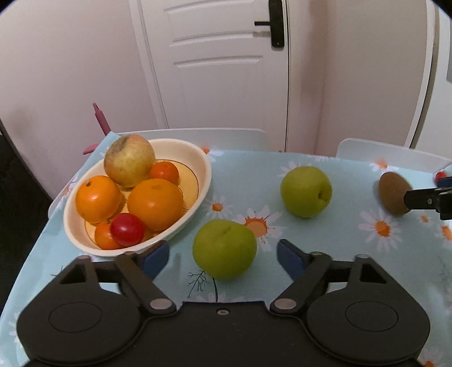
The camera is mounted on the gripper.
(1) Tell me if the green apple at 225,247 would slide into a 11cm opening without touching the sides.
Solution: Yes
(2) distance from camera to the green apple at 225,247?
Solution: About 15.3cm
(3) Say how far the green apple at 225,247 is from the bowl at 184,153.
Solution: About 17.6cm
